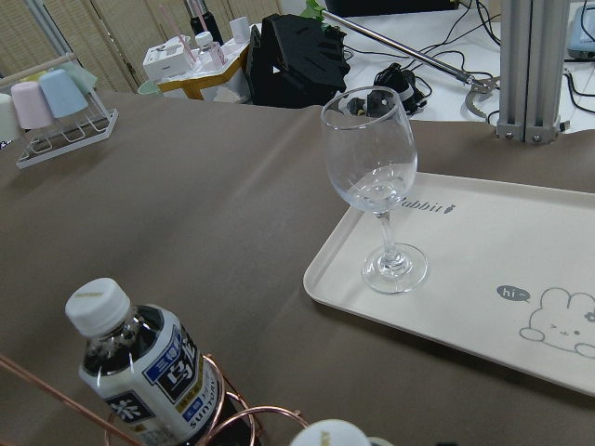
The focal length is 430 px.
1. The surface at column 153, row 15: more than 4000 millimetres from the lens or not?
no
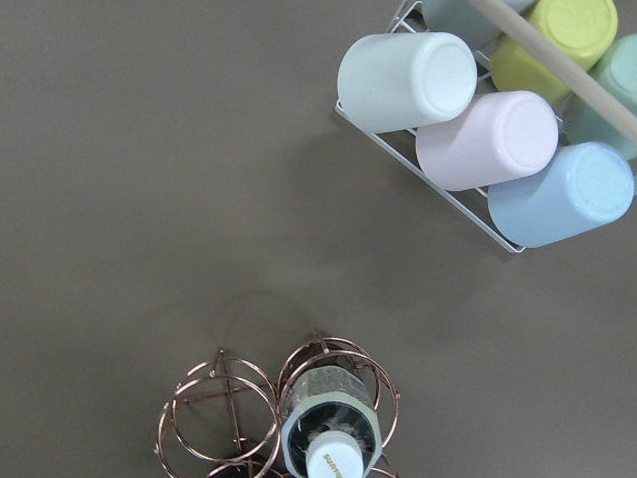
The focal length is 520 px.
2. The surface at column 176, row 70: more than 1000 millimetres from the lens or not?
no
